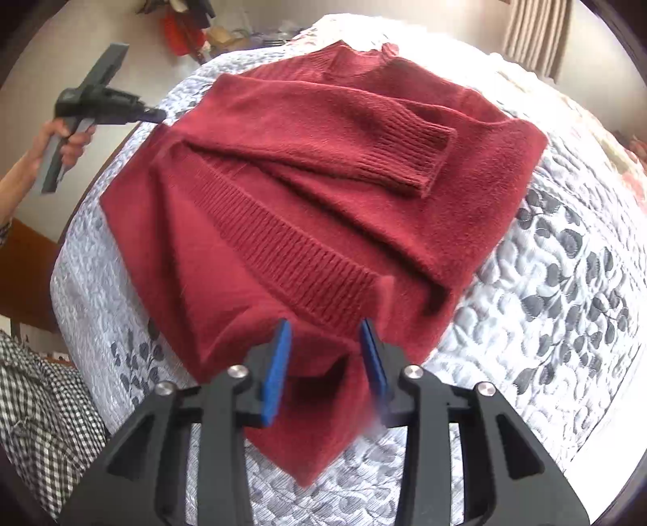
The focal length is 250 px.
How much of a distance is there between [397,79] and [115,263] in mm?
456

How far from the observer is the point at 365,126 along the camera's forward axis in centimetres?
21.7

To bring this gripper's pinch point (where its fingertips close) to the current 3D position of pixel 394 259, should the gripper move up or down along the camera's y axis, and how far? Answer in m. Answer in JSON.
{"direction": "up", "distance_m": 0.042}

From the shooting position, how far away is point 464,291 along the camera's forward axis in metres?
0.173

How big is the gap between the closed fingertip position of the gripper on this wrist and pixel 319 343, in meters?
0.027

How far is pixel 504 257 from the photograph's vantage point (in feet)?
0.536

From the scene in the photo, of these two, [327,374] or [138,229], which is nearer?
[327,374]

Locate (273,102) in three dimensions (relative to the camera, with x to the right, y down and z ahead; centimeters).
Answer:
(-6.9, -21.8, 27.6)

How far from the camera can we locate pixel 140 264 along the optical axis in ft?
0.761

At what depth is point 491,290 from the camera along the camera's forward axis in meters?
0.164

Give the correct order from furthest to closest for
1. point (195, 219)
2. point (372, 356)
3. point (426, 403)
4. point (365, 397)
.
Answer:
1. point (195, 219)
2. point (365, 397)
3. point (372, 356)
4. point (426, 403)

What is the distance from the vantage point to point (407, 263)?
183 mm

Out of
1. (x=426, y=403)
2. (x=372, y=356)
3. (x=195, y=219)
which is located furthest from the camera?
(x=195, y=219)

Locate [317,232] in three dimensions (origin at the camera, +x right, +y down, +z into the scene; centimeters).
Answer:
(-0.6, -2.9, 21.2)

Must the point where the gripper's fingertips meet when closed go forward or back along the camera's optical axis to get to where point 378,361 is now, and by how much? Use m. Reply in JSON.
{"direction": "back", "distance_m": 0.041}

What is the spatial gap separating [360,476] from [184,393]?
17.1 centimetres

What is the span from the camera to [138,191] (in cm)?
28.1

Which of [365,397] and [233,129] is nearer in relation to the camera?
[365,397]

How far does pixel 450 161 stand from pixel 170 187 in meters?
0.313

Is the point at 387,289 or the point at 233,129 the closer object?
the point at 387,289

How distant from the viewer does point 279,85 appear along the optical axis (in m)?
0.284

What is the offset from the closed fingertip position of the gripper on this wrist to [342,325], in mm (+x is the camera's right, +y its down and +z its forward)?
(11, 4, 37)

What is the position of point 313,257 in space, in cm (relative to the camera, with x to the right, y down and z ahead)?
(-0.8, -0.7, 18.9)

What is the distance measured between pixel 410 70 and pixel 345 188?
172 mm

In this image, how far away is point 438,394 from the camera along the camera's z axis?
65 millimetres

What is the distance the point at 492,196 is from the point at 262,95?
1.064ft

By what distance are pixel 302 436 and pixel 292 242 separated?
0.492 feet
